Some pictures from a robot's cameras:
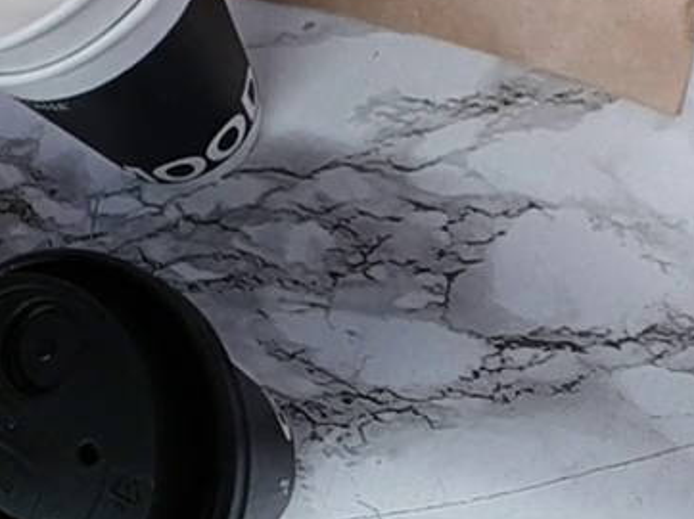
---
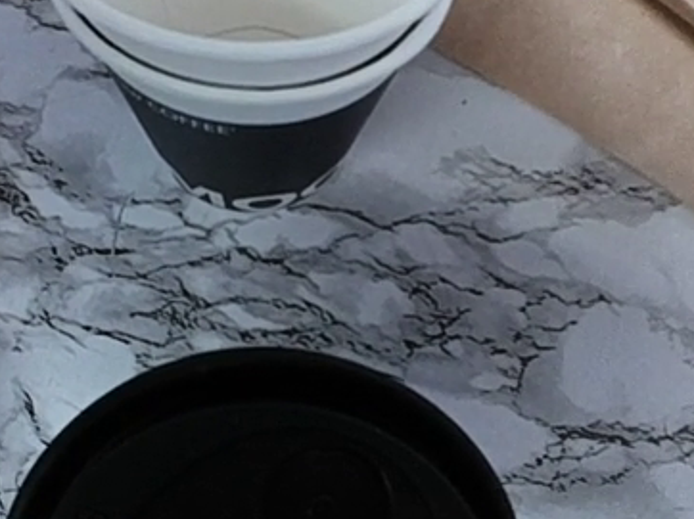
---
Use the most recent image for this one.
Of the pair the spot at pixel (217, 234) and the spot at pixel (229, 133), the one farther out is the spot at pixel (217, 234).
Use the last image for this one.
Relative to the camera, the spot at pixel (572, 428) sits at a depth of 22.0 centimetres.
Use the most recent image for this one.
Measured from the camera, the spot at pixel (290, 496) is 8.9 centimetres away.
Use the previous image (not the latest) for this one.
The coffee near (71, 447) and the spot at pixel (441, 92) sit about 19.6 centimetres from each other.
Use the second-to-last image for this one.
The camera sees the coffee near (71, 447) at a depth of 10.8 centimetres.
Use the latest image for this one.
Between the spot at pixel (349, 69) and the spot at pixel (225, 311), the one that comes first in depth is the spot at pixel (349, 69).
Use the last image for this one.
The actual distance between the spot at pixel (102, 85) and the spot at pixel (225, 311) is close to 9.7 centimetres.
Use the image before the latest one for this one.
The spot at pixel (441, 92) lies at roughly 25.3 centimetres from the camera.
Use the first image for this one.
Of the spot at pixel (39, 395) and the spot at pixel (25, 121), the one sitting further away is the spot at pixel (25, 121).
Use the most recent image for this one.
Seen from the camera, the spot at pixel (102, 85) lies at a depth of 22.8 centimetres.
